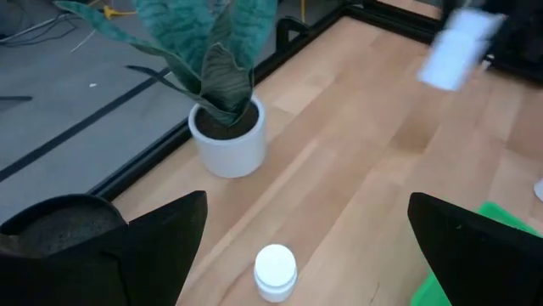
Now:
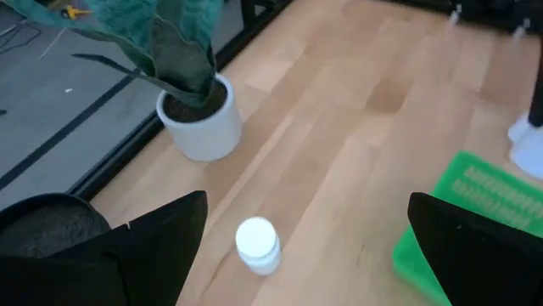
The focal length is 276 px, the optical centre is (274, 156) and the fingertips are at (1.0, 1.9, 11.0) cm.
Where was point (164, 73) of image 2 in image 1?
[207, 92]
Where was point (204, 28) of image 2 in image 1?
[250, 53]
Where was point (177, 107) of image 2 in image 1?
[208, 122]
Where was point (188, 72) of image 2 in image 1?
[229, 93]
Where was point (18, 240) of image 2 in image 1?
[43, 238]
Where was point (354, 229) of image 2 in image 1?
[369, 266]
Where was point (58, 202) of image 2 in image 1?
[85, 203]
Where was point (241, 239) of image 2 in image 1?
[260, 265]
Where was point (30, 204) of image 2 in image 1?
[57, 203]
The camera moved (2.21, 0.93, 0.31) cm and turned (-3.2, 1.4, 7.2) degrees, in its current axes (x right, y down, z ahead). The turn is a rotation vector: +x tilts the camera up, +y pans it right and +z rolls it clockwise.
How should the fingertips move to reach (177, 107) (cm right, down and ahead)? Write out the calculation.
Same point in image 1: (208, 122)
Lens distortion: small
Corrected for the turn = (208, 122) rotated by (3.2, -1.4, -7.2) degrees = (196, 115)
Disparity in x = 196 − 177 = 19 px
Pixels from centre = 196 − 274 = -78 px
Depth = (focal length × move right − pixels from centre × move ahead) ÷ disparity = (276 × 2.21 − (-78) × 0.31) ÷ 19 = (609.96 − (-24.18)) ÷ 19 = 634.14 ÷ 19 = 33.4 cm
Right of the camera = (x − centre x) × depth ÷ focal length = (177 − 274) × 33.4 ÷ 276 = -11.7 cm
Down from the camera = (y − centre y) × depth ÷ focal length = (107 − 156) × 33.4 ÷ 276 = -5.9 cm
Offset = (right, down, depth) − fingertips = (-11.7, -5.9, 33.4) − (1.0, 1.9, 11.0) = (-12.7, -7.8, 22.4) cm
Between the fingers? no
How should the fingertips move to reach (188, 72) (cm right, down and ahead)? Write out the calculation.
Same point in image 1: (229, 93)
Lens distortion: small
Corrected for the turn = (229, 93) rotated by (3.2, -1.4, -7.2) degrees = (213, 83)
Disparity in x = 213 − 188 = 25 px
Pixels from centre = 213 − 274 = -61 px
Depth = (focal length × move right − pixels from centre × move ahead) ÷ disparity = (276 × 2.21 − (-61) × 0.31) ÷ 25 = (609.96 − (-18.91)) ÷ 25 = 628.87 ÷ 25 = 25.2 cm
Right of the camera = (x − centre x) × depth ÷ focal length = (188 − 274) × 25.2 ÷ 276 = -7.9 cm
Down from the camera = (y − centre y) × depth ÷ focal length = (72 − 156) × 25.2 ÷ 276 = -7.7 cm
Offset = (right, down, depth) − fingertips = (-7.9, -7.7, 25.2) − (1.0, 1.9, 11.0) = (-8.9, -9.6, 14.2) cm
Between the fingers? no
